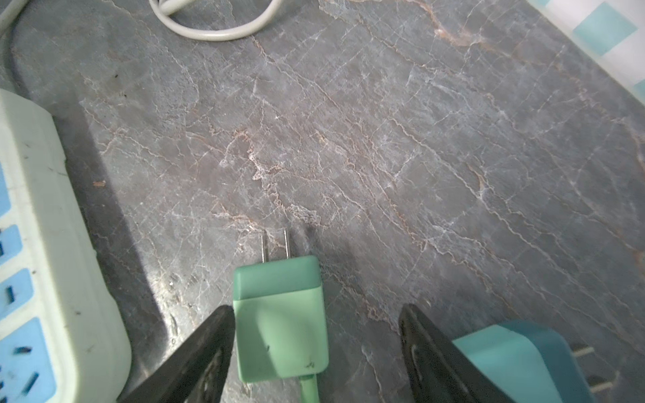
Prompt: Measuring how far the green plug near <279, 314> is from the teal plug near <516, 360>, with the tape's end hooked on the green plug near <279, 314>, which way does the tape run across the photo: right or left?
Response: right

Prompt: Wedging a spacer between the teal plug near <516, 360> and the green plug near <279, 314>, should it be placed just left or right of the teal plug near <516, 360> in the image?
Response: left

